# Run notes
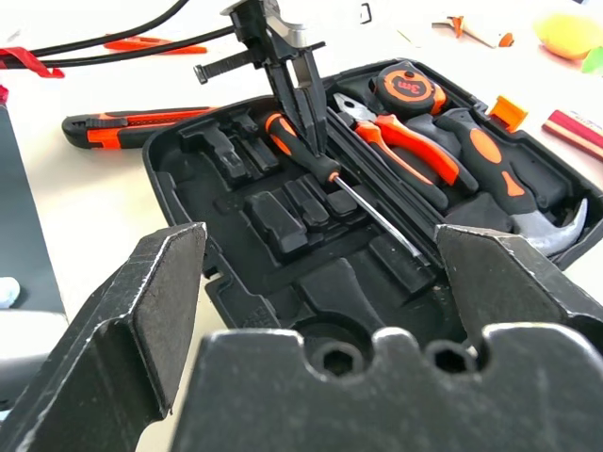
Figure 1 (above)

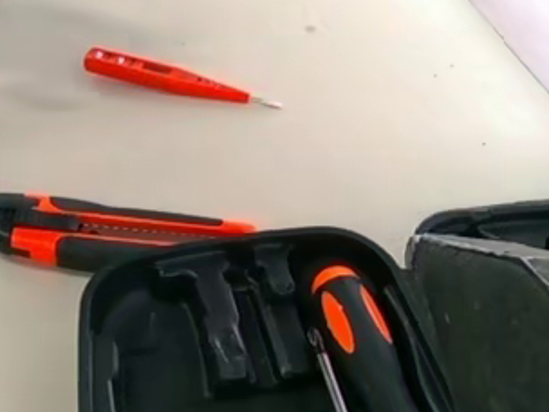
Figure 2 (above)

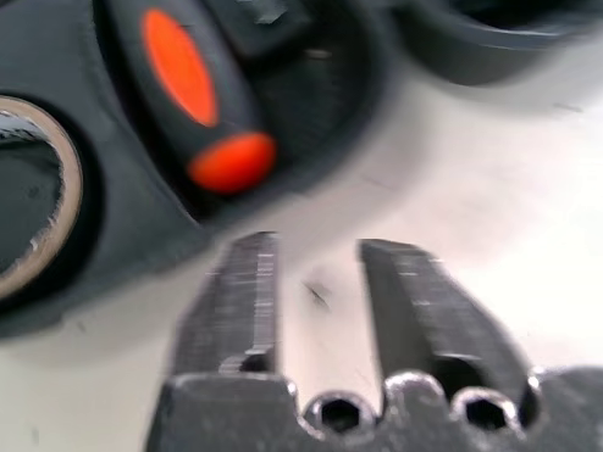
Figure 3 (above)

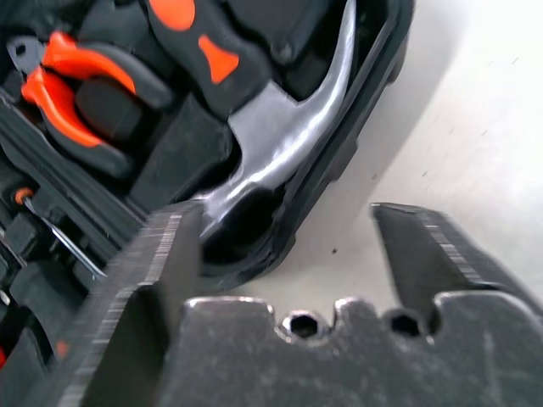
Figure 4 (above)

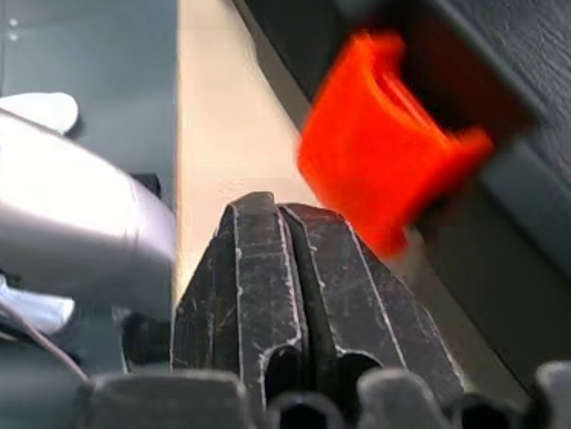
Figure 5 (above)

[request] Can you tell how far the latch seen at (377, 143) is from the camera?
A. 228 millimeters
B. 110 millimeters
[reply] B
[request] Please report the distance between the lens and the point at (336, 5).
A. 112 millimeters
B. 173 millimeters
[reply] A
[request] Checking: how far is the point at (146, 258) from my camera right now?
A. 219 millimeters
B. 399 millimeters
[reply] B
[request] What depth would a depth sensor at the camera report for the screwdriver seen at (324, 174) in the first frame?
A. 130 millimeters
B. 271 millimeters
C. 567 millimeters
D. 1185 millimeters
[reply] B
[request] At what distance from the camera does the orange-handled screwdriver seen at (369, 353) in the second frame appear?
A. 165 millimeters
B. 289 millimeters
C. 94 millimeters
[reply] B
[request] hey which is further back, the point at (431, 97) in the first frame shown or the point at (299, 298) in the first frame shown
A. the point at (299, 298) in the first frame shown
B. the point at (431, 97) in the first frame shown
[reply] B
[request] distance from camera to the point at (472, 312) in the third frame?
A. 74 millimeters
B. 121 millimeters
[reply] A
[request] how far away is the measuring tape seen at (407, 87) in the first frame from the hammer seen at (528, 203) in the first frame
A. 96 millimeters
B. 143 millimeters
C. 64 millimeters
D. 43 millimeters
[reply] B
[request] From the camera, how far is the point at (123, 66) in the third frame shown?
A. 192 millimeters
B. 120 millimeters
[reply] B
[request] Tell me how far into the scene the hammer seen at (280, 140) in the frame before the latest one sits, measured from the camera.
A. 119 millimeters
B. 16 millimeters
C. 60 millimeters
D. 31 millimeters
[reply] A
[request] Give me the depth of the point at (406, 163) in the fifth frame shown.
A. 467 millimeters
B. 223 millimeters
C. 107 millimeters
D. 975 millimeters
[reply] C
